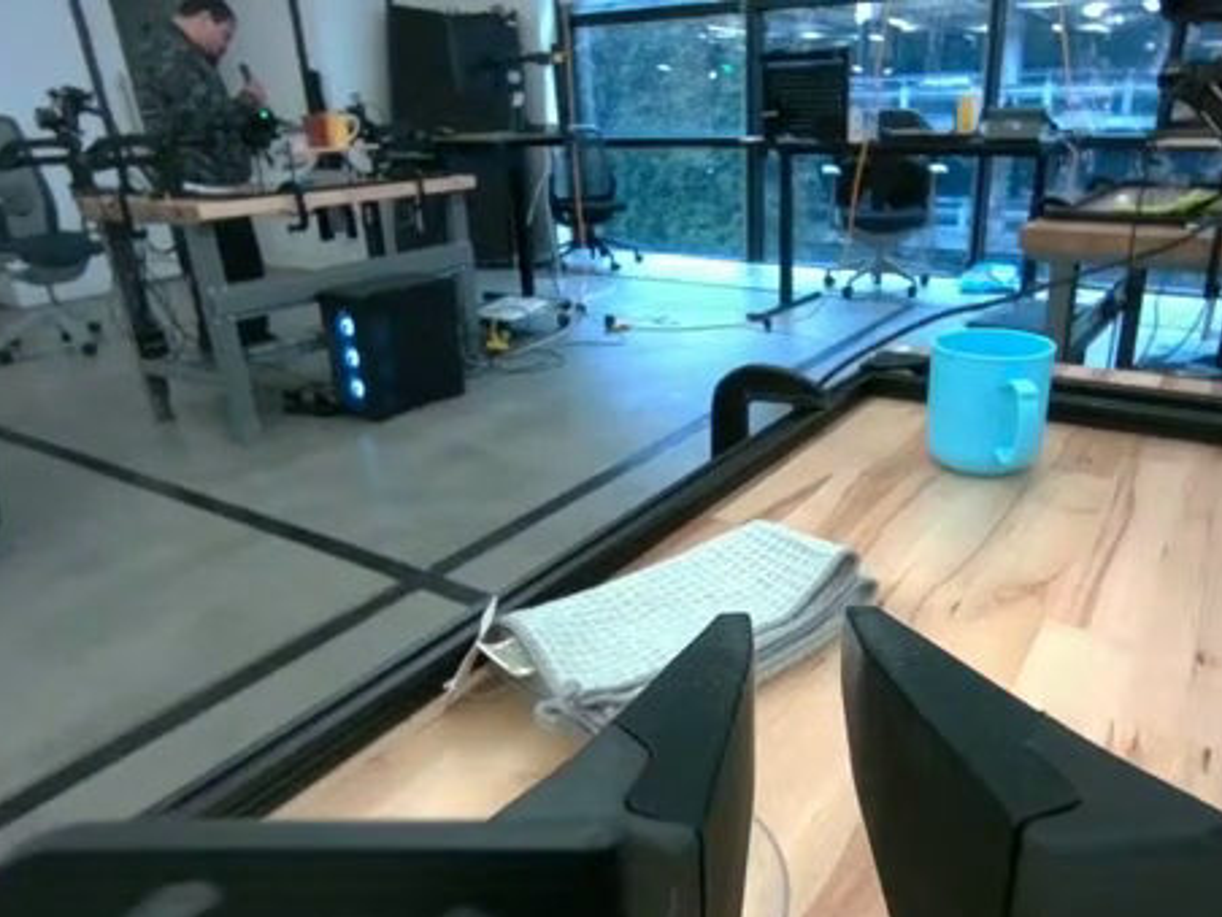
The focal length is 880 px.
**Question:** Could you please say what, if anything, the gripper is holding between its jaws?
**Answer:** The gripper is not holding anything between its open jaws.

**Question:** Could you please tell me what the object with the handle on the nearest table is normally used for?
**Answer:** It is normally used for drinking beverages.

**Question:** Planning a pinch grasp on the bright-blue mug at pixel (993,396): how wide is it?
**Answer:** Around 3.2 in across.

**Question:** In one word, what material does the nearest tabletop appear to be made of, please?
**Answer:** Wood

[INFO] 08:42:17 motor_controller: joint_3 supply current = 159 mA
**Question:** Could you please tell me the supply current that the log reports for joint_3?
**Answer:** 159 mA

